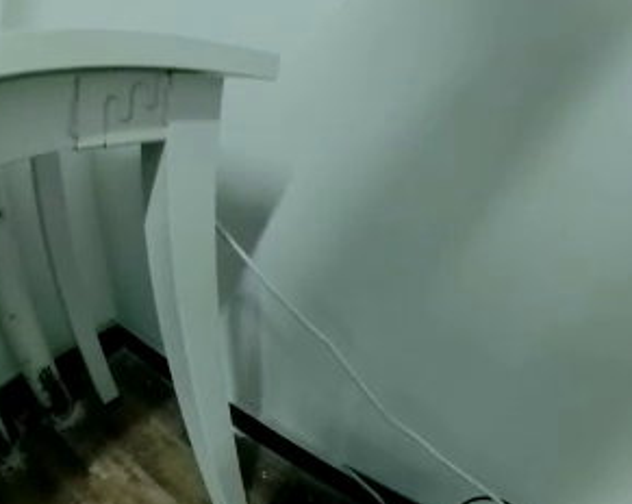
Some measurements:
| the slim leg seen at (194, 348) depth (from camera) | 14.1 inches |
| distant one of the spot at (355, 244), the spot at (630, 159) | the spot at (355, 244) |
| depth gap the spot at (372, 218) vs the spot at (624, 207) | 6.8 inches |
| camera depth of the spot at (307, 96) | 16.8 inches |
| nearer to lens (the spot at (250, 450) / the spot at (630, 494)) | the spot at (630, 494) |
| the slim leg seen at (194, 348) to the spot at (630, 494) dist | 25.4 inches |
